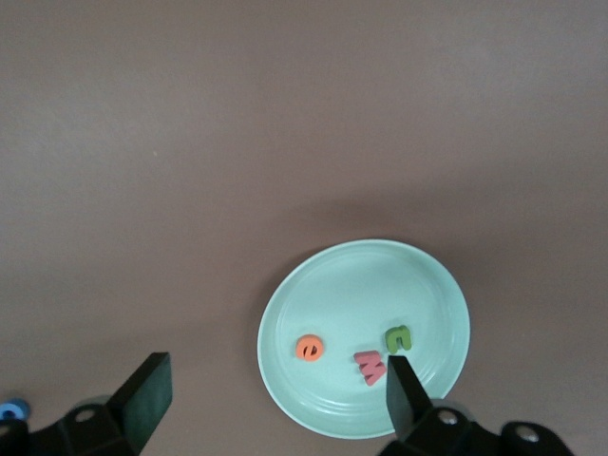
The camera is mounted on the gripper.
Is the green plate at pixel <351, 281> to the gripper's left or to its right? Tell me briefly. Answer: Easy: right.
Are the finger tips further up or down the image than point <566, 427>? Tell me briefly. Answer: The finger tips are further up in the image.
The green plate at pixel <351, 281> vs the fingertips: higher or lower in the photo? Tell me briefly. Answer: In the photo, the green plate at pixel <351, 281> appears higher than the fingertips.
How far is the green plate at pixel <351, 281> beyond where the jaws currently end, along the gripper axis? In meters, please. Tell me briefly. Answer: It's 0.178m.
